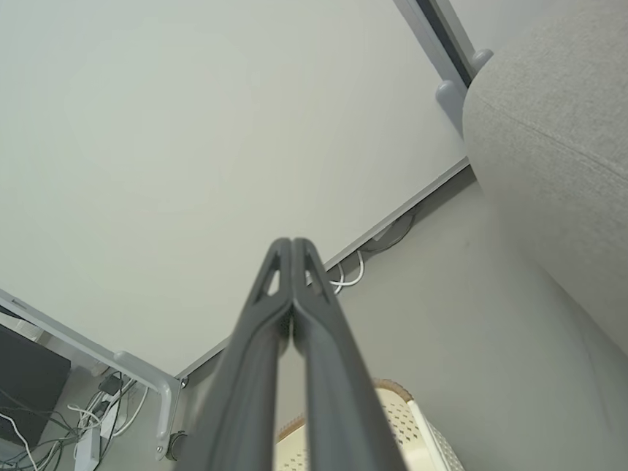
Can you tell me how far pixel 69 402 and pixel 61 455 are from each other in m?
0.374

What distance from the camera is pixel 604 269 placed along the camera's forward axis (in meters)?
0.252

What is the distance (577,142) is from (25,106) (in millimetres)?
755

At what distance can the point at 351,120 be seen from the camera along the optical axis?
0.661 meters

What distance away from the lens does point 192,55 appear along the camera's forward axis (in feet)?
1.854

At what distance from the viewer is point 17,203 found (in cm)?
64.0

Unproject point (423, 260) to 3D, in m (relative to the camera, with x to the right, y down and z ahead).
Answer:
(0.227, 0.052, 0.754)

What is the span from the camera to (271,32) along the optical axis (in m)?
0.566

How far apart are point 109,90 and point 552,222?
2.120ft

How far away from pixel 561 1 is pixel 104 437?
5.037 ft

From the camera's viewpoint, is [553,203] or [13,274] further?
[13,274]

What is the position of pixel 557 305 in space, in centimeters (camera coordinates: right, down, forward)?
(35.1, 10.1, 52.5)

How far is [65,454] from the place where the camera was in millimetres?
1274

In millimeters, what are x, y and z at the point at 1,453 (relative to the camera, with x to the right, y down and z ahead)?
(-1445, 1013, 1511)

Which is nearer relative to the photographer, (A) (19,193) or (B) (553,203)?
(B) (553,203)

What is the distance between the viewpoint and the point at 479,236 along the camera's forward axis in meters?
0.696

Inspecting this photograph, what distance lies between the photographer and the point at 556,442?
0.425m

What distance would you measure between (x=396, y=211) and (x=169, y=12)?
1.821 feet

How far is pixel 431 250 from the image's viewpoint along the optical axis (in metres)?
0.757

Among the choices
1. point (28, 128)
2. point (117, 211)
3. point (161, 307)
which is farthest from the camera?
point (161, 307)

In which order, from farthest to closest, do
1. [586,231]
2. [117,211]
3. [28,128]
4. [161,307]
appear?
[161,307]
[117,211]
[28,128]
[586,231]

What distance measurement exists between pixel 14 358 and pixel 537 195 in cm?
236.4

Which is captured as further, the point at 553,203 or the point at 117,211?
the point at 117,211
